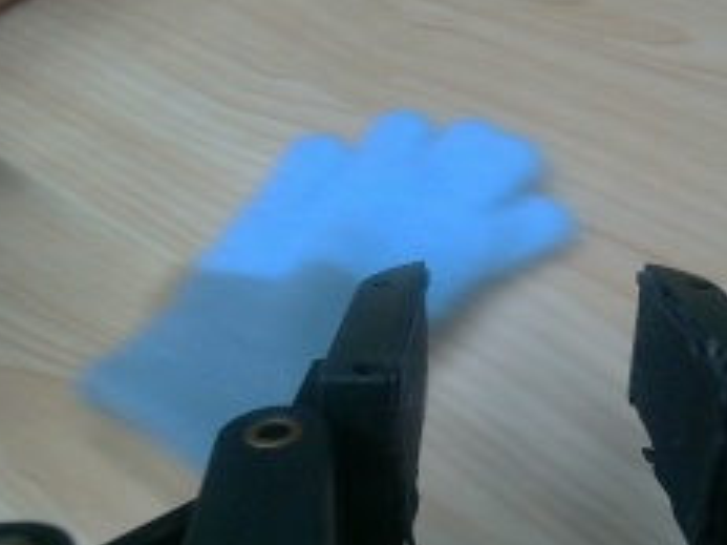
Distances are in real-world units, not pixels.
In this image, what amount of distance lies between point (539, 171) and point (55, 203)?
0.493 ft

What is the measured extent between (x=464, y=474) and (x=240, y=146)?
13.1 cm

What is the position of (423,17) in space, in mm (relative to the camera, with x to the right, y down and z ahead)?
(23, -96, 259)

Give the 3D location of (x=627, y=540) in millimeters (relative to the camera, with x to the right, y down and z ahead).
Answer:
(58, 59, 142)

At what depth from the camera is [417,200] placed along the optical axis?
7.51 inches

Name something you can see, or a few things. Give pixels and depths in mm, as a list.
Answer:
- glove (382,231): 184 mm

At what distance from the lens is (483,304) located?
18.3cm

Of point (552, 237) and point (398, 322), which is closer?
point (398, 322)

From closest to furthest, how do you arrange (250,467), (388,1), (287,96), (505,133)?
(250,467) < (505,133) < (287,96) < (388,1)

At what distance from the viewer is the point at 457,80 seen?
0.774ft

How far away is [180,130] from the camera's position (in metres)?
0.240

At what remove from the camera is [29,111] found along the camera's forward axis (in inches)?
10.08

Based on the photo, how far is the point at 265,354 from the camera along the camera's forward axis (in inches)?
6.49

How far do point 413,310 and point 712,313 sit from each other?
3.8cm

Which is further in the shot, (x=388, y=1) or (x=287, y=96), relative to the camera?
(x=388, y=1)

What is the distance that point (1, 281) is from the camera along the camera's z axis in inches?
8.38

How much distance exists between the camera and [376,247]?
181mm

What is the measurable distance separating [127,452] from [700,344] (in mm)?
143
